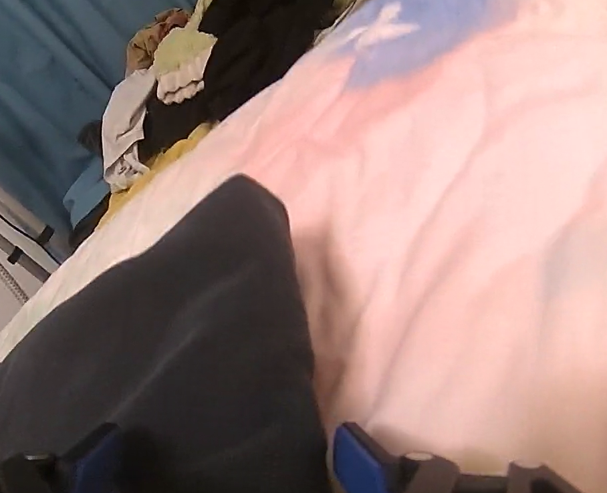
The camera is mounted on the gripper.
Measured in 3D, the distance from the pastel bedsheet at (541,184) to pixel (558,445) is 10.8 cm.
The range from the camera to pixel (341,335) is 20.4 cm.
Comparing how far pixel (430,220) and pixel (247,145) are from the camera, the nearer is pixel (430,220).
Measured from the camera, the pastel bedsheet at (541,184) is 19.2 cm away.
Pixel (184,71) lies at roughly 93.1 cm from the camera.
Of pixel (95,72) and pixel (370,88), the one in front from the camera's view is pixel (370,88).
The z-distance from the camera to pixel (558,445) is 12.8 cm.
